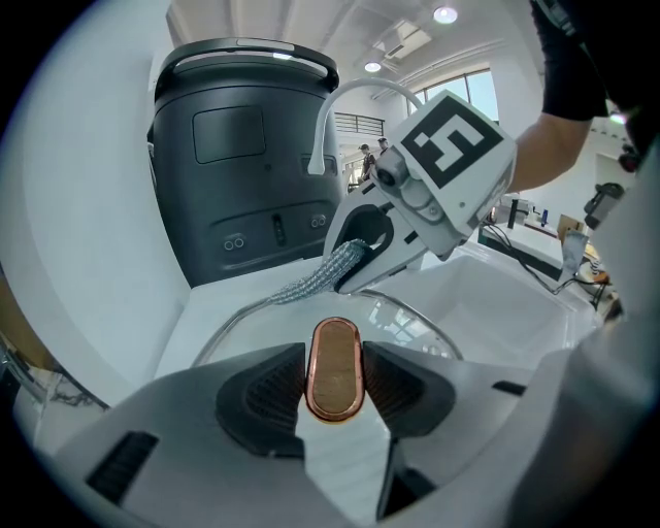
Depth-wise, point column 304, row 288 or the oblong copper-coloured handle seen at column 335, row 366: which comes first?
=> oblong copper-coloured handle seen at column 335, row 366
What depth does the camera see point column 193, row 307 at? Give it in centimeters. Roughly is fine. Digits only.
=> 21
If I drew a straight line from the oblong copper-coloured handle seen at column 335, row 366 to point column 355, row 128, how long would it be? Give it in centimeters. Roughly is fine. Digits only.
=> 617
